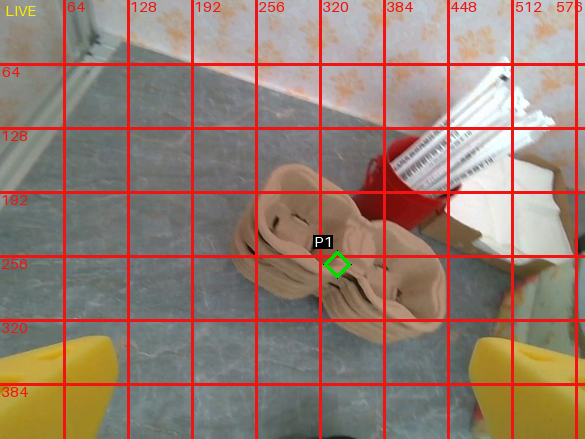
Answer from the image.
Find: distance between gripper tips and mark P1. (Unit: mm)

239 millimetres

